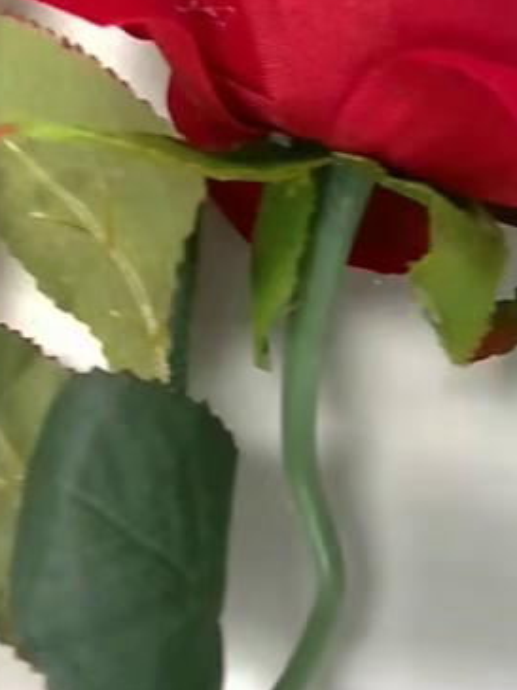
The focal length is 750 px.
Let me know the depth of the spot at pixel [237, 344]. -> 119 millimeters
What's the length of the vector from the spot at pixel [84, 353] to the spot at pixel [434, 666]? -> 74 millimeters
How much distance separates the camera from the spot at pixel [411, 518]? -> 120 millimeters
Range to the spot at pixel [398, 609]? -> 122 millimeters
Judge whether the spot at pixel [84, 353] lies more than 80 millimeters away from the camera. -> Yes
camera distance: the spot at pixel [434, 666] less than the spot at pixel [504, 338]? -> No
The spot at pixel [144, 82] — depth? -> 113 millimeters
What is the true 3D distance from the spot at pixel [237, 344] to the spot at pixel [411, 518]? -> 38 millimeters
